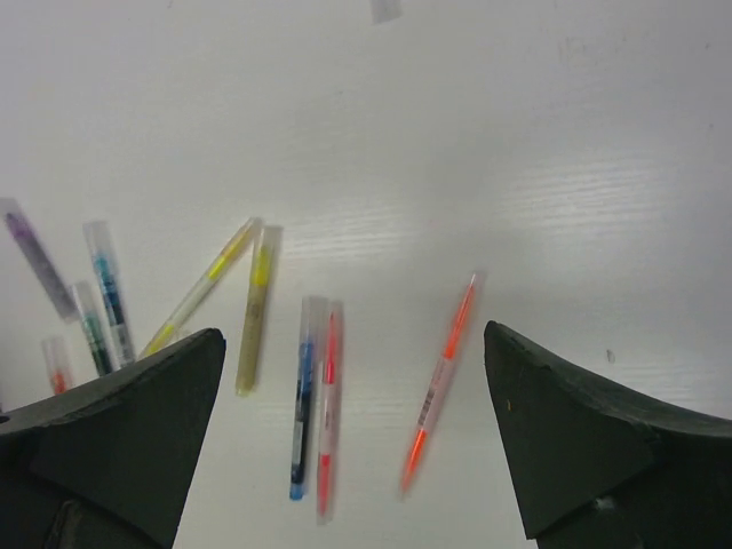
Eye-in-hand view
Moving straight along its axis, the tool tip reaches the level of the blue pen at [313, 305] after 9 cm.
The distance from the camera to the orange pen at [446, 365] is 27 cm.
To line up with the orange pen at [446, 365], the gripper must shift right.
